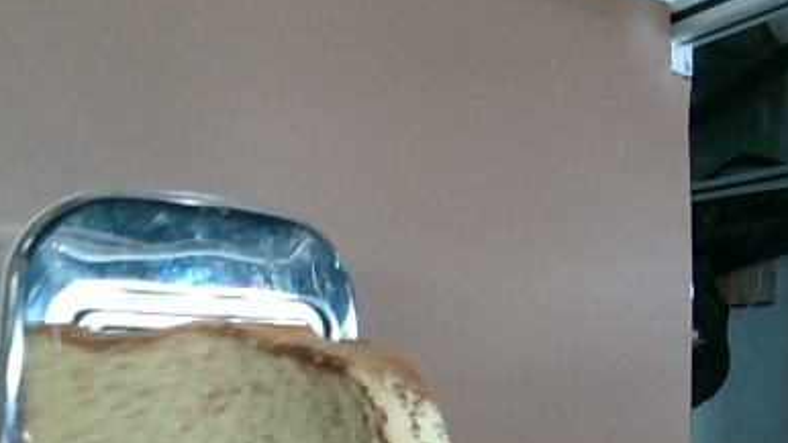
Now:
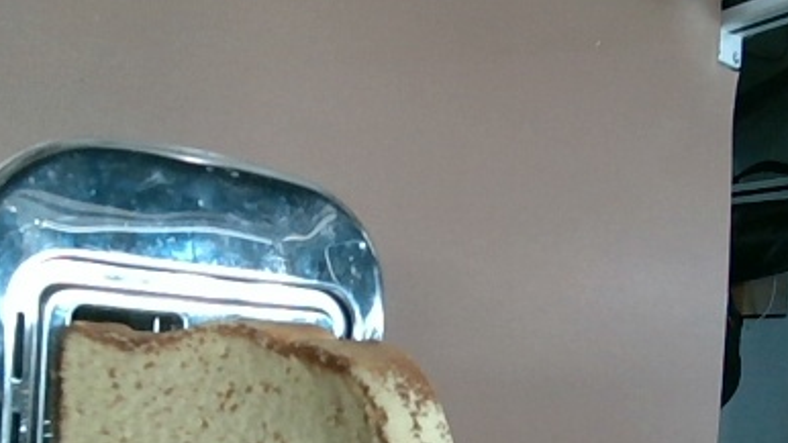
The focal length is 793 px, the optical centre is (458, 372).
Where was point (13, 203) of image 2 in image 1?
[48, 246]
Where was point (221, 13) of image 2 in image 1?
[209, 63]
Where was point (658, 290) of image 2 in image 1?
[624, 286]
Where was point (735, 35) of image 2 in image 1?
[686, 46]
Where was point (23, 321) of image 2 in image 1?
hidden
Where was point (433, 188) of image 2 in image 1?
[408, 205]
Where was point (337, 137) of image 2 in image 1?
[318, 165]
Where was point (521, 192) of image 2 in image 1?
[489, 204]
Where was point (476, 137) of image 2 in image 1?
[445, 157]
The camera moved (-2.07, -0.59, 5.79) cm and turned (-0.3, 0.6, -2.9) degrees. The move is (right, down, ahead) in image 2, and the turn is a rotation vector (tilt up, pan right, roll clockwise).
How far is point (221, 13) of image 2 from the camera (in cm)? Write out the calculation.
In image 1: (209, 63)
Lens distortion: small
Without the rotation = (209, 63) rotated by (0.3, -0.6, 2.9) degrees = (215, 45)
Disparity in y = 45 − 13 = 32 px
Pixels from centre = 45 − 372 = -327 px
Depth = (focal length × move down − pixels from centre × move ahead) ÷ disparity = (793 × (-0.59) − (-327) × 5.79) ÷ 32 = (-467.87 − (-1893.33)) ÷ 32 = 1425.46 ÷ 32 = 44.5 cm
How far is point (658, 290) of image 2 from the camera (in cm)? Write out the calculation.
In image 1: (624, 286)
Lens distortion: small
Without the rotation = (624, 286) rotated by (0.3, -0.6, 2.9) degrees = (620, 290)
Disparity in x = 620 − 658 = -38 px
Pixels from centre = 620 − 458 = 162 px
Depth = (focal length × move right − pixels from centre × move ahead) ÷ disparity = (793 × (-2.07) − 162 × 5.79) ÷ (-38) = (-1641.51 − 937.98) ÷ (-38) = -2579.49 ÷ (-38) = 67.9 cm
